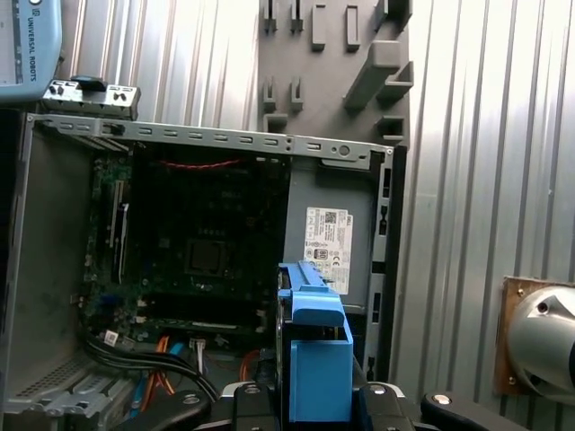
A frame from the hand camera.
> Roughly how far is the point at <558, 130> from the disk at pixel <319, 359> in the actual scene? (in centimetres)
56.2
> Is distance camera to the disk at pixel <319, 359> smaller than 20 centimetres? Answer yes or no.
Yes.
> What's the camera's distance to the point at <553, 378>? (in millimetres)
415
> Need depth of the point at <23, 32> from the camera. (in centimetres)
44.0
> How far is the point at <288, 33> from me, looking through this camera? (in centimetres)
48.2
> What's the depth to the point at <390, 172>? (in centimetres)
31.8
